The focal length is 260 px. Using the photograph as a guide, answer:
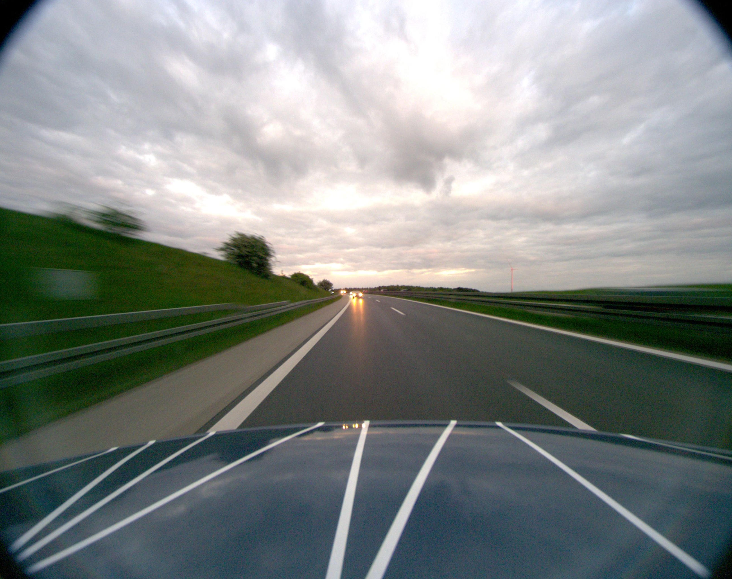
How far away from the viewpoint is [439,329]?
10.1m

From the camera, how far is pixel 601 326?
9024mm

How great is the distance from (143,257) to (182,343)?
14644 mm

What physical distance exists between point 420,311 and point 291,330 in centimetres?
925

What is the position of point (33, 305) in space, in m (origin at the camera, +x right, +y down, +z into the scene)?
(-8.80, 0.34, 6.78)

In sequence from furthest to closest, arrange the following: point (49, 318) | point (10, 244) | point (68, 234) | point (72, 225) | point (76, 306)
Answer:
1. point (72, 225)
2. point (68, 234)
3. point (10, 244)
4. point (76, 306)
5. point (49, 318)

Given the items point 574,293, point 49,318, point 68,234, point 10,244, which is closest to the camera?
point 49,318

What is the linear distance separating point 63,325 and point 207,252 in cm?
1951

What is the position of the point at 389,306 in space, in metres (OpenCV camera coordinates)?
(2.03, 1.29, 23.21)

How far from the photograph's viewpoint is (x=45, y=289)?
25.1 ft

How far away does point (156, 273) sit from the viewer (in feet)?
46.1

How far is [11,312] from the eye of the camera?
20.8ft

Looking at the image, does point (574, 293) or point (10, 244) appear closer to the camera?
point (10, 244)

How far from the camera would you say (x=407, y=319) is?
1349 centimetres

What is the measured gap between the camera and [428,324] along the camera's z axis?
1169 centimetres

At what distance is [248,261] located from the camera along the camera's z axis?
32.3m

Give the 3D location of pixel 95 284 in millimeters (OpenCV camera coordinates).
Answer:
(-10217, -284, 9671)

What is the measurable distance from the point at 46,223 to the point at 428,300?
28.9m

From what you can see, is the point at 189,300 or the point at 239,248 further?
the point at 239,248

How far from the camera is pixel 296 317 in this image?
608 inches

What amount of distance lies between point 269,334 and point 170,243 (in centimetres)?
1618

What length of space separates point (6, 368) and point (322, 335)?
23.2ft

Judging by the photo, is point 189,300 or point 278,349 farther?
point 189,300
